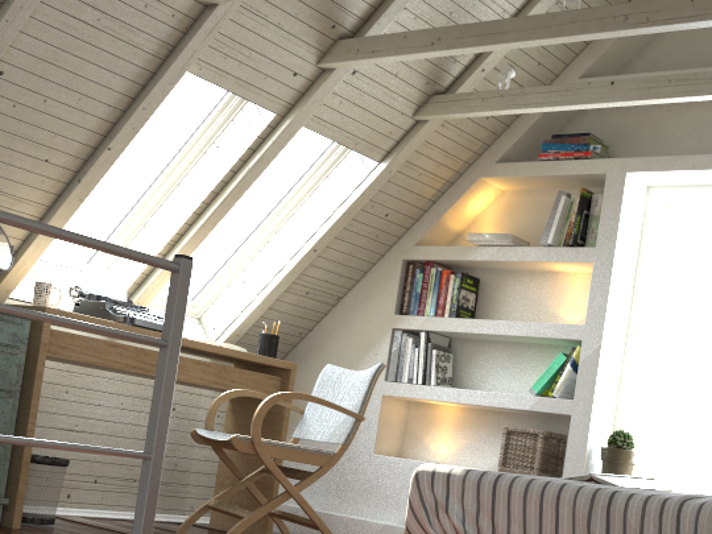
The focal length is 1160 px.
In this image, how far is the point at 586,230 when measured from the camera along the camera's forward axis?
502 centimetres

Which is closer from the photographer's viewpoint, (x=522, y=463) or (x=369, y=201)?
(x=522, y=463)

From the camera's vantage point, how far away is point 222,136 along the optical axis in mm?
4854

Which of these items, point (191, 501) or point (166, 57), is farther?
point (191, 501)

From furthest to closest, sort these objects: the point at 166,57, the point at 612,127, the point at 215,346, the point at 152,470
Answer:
1. the point at 612,127
2. the point at 215,346
3. the point at 166,57
4. the point at 152,470

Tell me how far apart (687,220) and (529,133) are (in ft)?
2.66

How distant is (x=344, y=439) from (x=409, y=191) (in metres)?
1.56

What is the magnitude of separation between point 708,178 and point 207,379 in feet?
7.34

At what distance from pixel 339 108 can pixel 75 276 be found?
1.37 metres

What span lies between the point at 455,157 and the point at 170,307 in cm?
293

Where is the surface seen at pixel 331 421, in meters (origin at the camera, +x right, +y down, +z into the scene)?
(-0.09, 0.59, 4.42)

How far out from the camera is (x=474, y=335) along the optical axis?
5308 mm

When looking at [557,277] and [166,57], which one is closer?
[166,57]

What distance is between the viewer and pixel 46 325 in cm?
428

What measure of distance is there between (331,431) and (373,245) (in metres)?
1.42

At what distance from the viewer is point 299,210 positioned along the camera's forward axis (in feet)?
17.7

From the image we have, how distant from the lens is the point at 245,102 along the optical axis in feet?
15.7

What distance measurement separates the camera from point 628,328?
495cm

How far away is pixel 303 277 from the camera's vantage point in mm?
5514

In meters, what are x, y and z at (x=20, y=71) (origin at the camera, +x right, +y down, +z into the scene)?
(-1.09, -0.62, 4.04)

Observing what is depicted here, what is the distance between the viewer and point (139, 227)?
16.6 feet

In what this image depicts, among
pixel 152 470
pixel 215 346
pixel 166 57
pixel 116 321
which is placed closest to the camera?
pixel 152 470

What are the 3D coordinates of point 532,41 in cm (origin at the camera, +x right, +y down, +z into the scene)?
(59, -74, 396)
